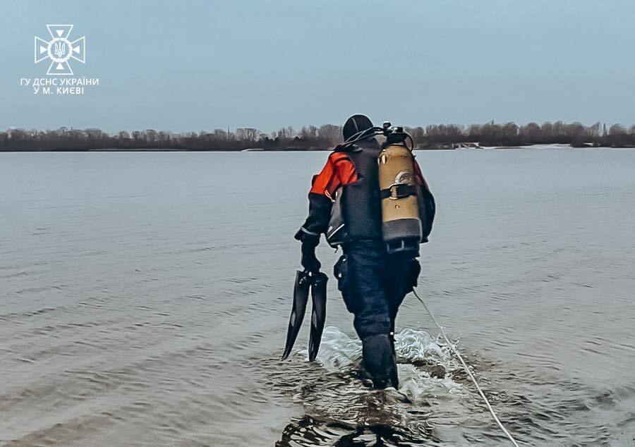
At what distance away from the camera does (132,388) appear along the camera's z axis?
661 centimetres

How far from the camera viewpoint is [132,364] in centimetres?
729

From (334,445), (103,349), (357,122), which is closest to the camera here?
(334,445)

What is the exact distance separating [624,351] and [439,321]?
2166 millimetres

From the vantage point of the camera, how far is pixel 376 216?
5965 mm

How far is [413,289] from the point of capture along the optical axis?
6.41m

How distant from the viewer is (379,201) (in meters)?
5.95

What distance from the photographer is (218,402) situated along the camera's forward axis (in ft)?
20.6

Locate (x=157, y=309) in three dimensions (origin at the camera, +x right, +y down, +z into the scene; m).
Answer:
(-2.06, 1.10, 9.66)

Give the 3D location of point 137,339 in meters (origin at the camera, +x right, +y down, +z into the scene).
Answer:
(-1.95, 1.26, 8.17)

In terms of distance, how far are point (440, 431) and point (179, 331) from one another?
3.91 meters

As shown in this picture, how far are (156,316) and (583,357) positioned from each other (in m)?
4.96

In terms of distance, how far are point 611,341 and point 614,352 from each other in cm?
44

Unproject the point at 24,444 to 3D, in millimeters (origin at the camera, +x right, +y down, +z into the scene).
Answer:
(-2108, 1590, 5398)

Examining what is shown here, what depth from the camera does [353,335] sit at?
818 centimetres

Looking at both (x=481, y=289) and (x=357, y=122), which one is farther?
(x=481, y=289)

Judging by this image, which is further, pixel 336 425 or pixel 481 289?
pixel 481 289

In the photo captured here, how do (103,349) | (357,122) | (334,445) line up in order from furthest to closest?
(103,349), (357,122), (334,445)

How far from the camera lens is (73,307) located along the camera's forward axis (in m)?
9.59

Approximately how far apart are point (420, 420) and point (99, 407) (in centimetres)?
260

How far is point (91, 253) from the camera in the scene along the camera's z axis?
14.2 metres

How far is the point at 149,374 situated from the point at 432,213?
3.04 meters

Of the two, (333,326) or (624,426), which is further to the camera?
(333,326)
